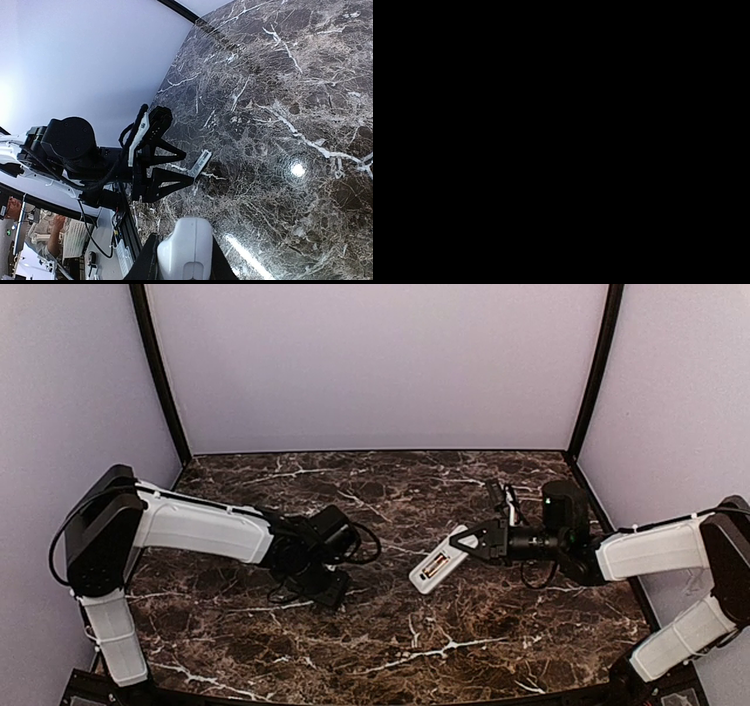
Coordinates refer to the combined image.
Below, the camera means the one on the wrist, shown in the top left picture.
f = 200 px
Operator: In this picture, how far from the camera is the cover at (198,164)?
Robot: ~34.5 cm.
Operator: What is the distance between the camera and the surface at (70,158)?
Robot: ~20.4 cm.
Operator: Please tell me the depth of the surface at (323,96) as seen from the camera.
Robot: ~19.0 cm.
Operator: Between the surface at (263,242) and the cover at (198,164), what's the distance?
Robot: ~18.0 cm.
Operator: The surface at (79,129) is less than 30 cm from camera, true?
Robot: Yes.
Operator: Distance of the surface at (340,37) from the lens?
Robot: ~18.1 cm.
